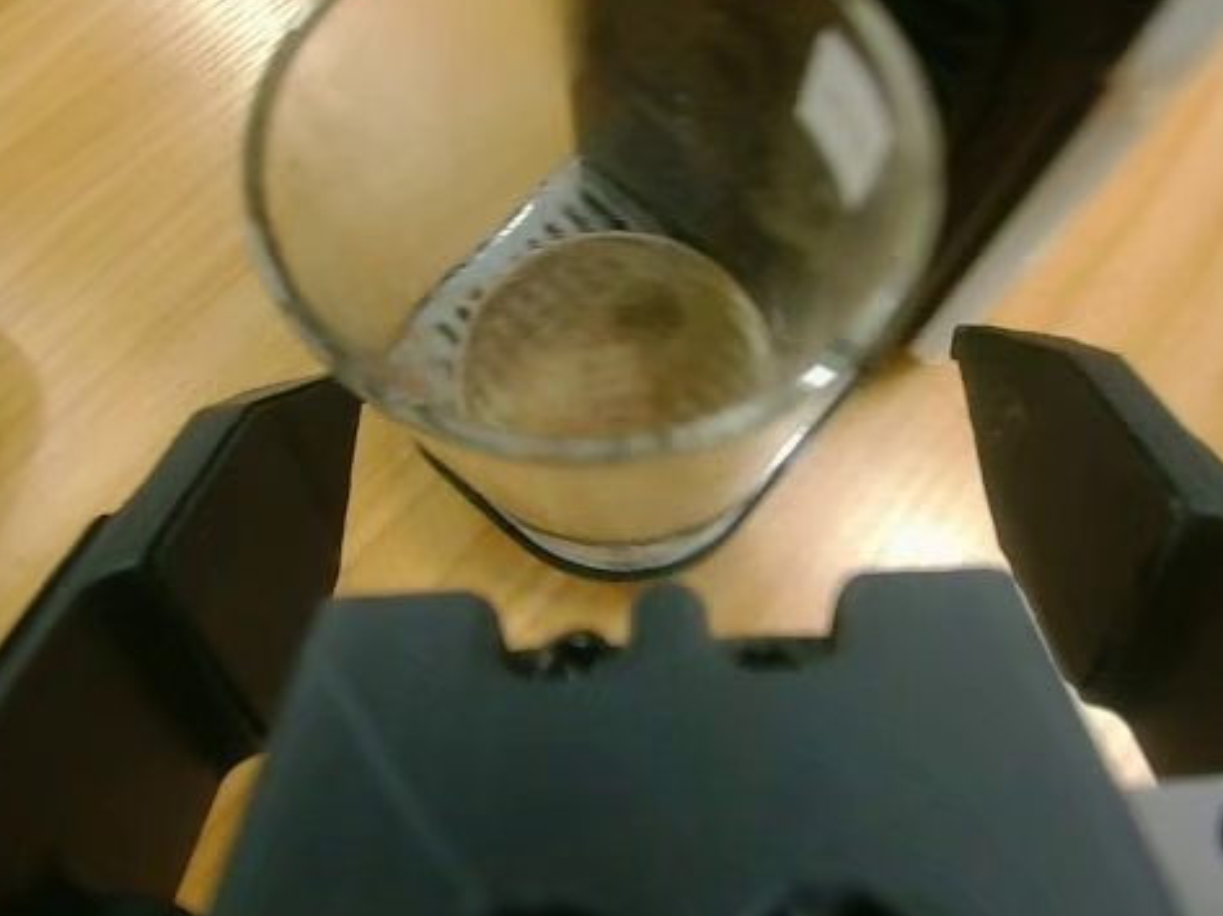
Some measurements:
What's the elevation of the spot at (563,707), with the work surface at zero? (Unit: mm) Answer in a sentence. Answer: Its height is 122 mm.
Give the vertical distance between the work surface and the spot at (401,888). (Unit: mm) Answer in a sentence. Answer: It's 127 mm up.
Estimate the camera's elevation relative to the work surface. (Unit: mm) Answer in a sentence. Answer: The camera is at 173 mm.
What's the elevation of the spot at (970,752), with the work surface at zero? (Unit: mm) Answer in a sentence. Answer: Its height is 123 mm.
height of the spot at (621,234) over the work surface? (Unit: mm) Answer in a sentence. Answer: It's 31 mm up.
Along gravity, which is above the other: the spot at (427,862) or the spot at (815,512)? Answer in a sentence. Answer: It's the spot at (427,862).
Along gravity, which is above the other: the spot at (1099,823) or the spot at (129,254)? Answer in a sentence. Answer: The spot at (1099,823) is higher.
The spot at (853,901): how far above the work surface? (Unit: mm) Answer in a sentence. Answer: Its height is 128 mm.
